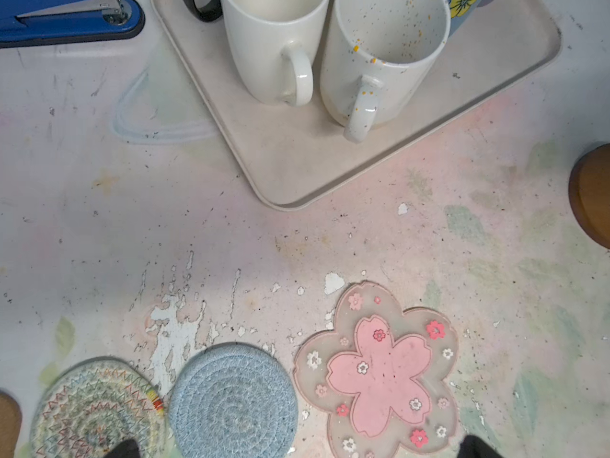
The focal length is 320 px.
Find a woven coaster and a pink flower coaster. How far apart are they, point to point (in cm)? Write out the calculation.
Woven coaster: pixel (100, 407), depth ≈ 27.1 cm
Pink flower coaster: pixel (372, 369), depth ≈ 29.7 cm
Offset across the image ≈ 23.4 cm
Depth offset = 29.7 - 27.1 = 2.6 cm
Distance = √(offset across the image² + depth offset²) = √(23.4² + 2.6²) = 23.5 cm
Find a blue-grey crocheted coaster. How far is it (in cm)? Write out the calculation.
Location: (234, 399)
Edge pixels: (175, 384), (292, 442)
Apparent size = √((292 - 175)² + (442 - 384)²) = 131 px
Physical size ≈ 11.0 cm
Depth = focal length · physical size / apparent size = 320 · 11.0 / 131 = 26.9 cm
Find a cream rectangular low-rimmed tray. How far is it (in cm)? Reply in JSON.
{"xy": [295, 153], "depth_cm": 32.0}
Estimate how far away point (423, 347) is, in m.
0.303
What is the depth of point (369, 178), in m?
0.326
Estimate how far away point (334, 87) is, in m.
0.282
